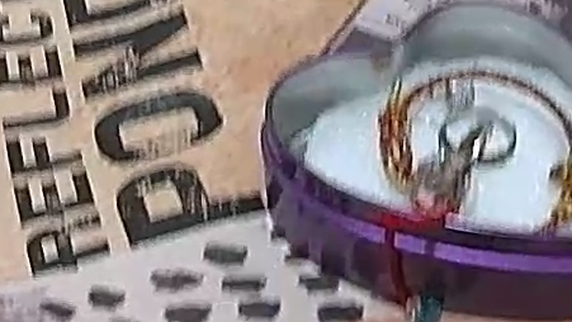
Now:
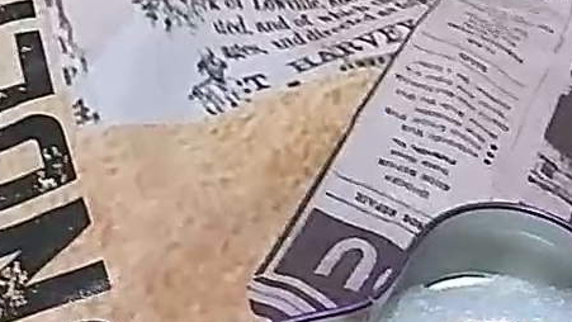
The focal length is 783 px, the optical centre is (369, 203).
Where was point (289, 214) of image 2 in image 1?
[336, 28]
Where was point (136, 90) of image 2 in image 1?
out of view
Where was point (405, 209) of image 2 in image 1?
hidden
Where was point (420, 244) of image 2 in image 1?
[424, 23]
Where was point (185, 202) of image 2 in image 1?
[259, 15]
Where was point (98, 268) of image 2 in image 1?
[194, 56]
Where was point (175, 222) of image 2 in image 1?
[251, 29]
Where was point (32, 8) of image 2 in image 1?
out of view
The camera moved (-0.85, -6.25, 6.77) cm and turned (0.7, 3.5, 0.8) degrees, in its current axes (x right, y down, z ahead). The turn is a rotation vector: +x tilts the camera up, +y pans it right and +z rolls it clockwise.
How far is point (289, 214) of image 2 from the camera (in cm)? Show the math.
Match in image 1: (336, 28)
Lens distortion: small
With the camera's turn undone = (336, 28) rotated by (-0.7, -3.5, -0.8) degrees = (286, 38)
Parallax in y = 38 − 214 = -176 px
Pixels from centre = 38 − 203 = -165 px
Depth = (focal length × move down − pixels from centre × move ahead) ÷ parallax = (783 × (-6.25) − (-165) × 6.77) ÷ (-176) = (-4893.75 − (-1117.05)) ÷ (-176) = -3776.7 ÷ (-176) = 21.5 cm
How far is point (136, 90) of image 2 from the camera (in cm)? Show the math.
Match in image 1: out of view, so can't triangulate
Estimated depth ≈ 21.6 cm
